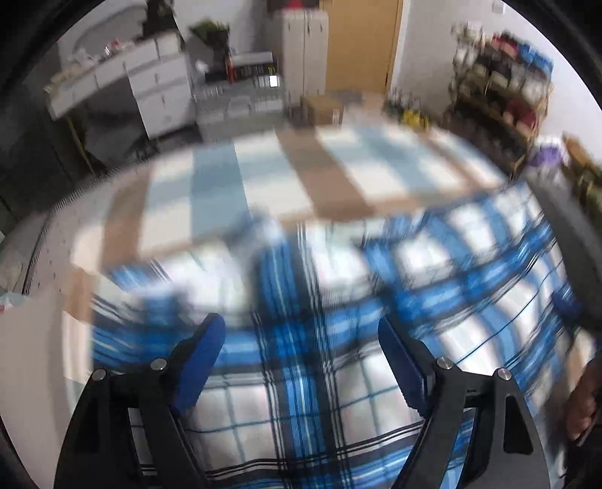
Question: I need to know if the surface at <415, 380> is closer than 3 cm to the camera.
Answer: No.

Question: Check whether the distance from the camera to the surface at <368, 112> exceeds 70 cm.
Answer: Yes.

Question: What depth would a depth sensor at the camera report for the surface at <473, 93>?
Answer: 84.4 cm.

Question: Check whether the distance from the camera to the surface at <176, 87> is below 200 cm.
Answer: Yes.

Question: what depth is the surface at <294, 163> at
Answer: 25.8 cm.

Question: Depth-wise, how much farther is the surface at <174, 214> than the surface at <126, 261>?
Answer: 3.3 cm.

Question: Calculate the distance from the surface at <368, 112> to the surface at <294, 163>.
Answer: 157.8 cm.

